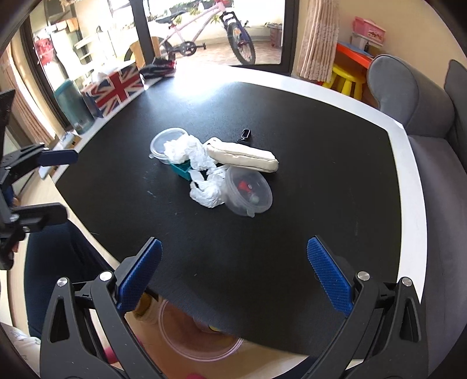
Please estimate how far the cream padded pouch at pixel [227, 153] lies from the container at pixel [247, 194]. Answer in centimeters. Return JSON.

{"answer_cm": 4.9}

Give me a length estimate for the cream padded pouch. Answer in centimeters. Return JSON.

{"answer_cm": 8.2}

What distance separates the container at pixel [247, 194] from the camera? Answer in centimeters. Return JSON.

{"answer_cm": 19.7}

